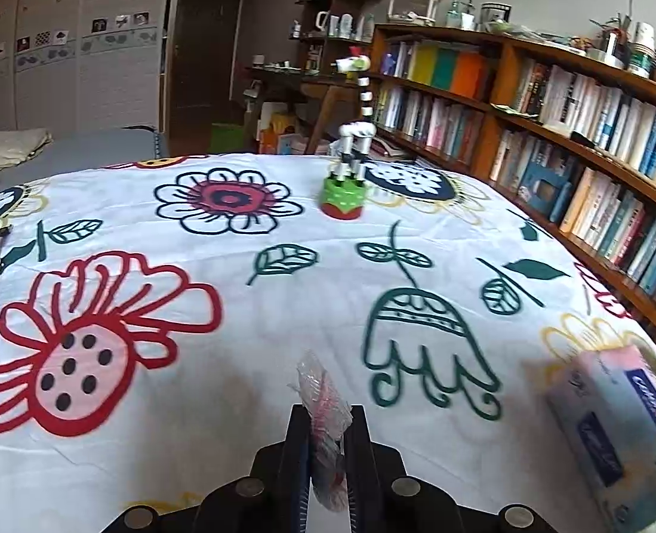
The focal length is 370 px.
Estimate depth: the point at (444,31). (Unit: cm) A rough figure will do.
Around 115 centimetres.
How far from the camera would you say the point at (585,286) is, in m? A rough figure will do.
Around 0.37 metres.
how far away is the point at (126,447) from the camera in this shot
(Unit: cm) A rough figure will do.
Around 15 centimetres.
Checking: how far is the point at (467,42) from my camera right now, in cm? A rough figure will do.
Around 113 centimetres.
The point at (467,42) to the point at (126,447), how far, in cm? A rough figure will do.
Around 151 centimetres.
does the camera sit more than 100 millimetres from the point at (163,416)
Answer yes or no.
Yes.
